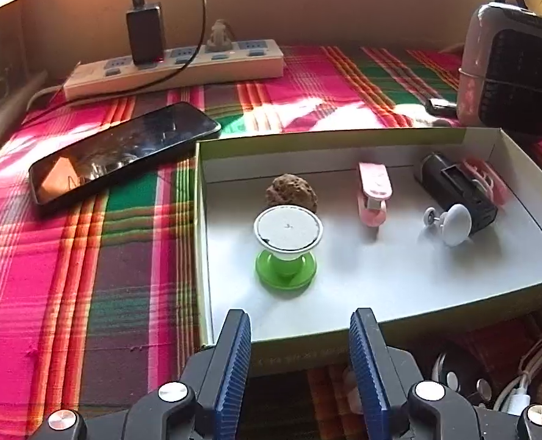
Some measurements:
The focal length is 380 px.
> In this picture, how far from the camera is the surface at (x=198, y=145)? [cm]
23.4 centimetres from the camera.
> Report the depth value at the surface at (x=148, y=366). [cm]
About 16.6 centimetres.
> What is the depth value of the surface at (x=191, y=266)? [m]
0.211 metres, roughly.
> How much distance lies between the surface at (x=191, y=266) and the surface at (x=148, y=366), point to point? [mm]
They're about 65 millimetres apart.
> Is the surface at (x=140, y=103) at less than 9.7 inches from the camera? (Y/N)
N.
